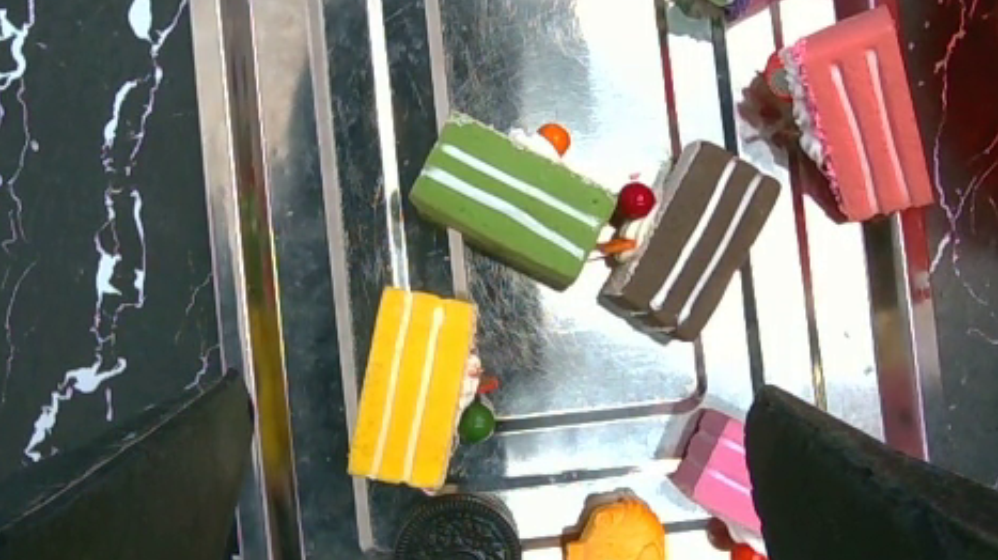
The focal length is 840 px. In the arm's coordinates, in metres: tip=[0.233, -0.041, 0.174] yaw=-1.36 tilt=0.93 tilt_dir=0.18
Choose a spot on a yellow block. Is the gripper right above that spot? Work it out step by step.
Yellow block: pixel (422, 334)
Spot straight below the gripper: (481, 374)
Offset right in the image ~ -0.020 m
Offset up in the image ~ 0.013 m
Image right, in the arm's axes = (cos(yaw), sin(yaw)) = (cos(-1.36), sin(-1.36)) = (0.209, -0.978)
Image up, in the arm's axes = (-sin(yaw), cos(yaw)) = (0.978, 0.209)
Move = offset right * image right + offset up * image up = -0.020 * (0.209, -0.978) + 0.013 * (0.978, 0.209) = (0.009, 0.022) m
Target = tip + move = (0.233, -0.041) + (0.009, 0.022) = (0.242, -0.019) m
Length of the move = sqrt(0.009**2 + 0.022**2) = 0.024 m
Lined up (within 0.02 m)? 0.024 >= 0.02, so no
